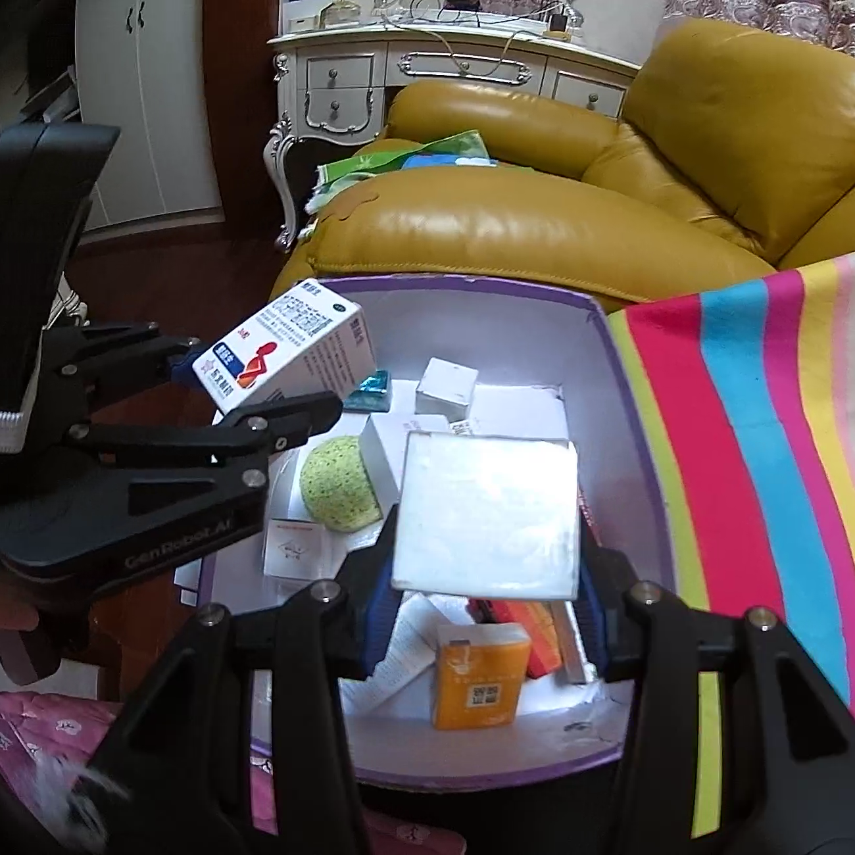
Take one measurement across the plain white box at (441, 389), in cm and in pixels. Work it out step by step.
Actual span ≈ 4.4 cm
Endpoints: (419, 384), (473, 396)
Span in pixels = √((473 − 419)² + (396 − 384)²) = 55 px
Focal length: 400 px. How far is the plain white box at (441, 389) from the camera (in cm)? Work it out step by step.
Distance from the camera = focal length × actual span / span in pixels = 400 × 4.4 / 55 = 32.0 cm
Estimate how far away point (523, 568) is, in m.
0.084
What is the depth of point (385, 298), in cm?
28.8
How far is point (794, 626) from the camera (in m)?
0.167
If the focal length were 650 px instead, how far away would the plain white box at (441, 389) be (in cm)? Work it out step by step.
Distance from the camera = focal length × actual span / span in pixels = 650 × 4.4 / 55 = 52.0 cm
